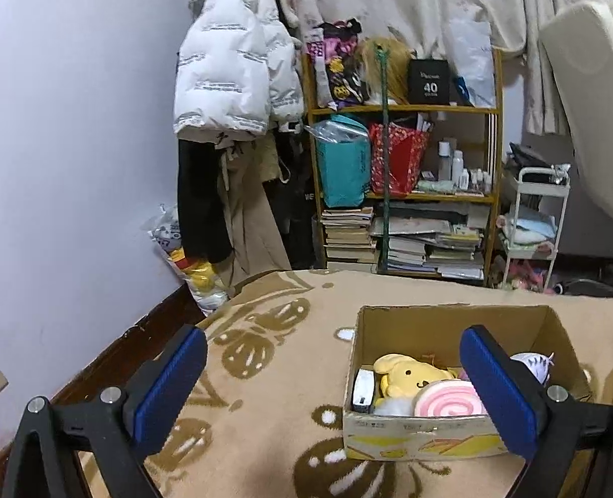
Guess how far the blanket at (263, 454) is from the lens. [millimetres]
~298 mm.
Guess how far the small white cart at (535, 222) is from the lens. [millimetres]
~876 mm.
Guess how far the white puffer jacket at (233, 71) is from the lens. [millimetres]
~753 mm.
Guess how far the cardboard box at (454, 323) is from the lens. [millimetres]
~331 mm.
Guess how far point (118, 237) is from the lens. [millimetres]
~1021 mm.
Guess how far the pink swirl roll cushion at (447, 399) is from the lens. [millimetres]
~243 mm.
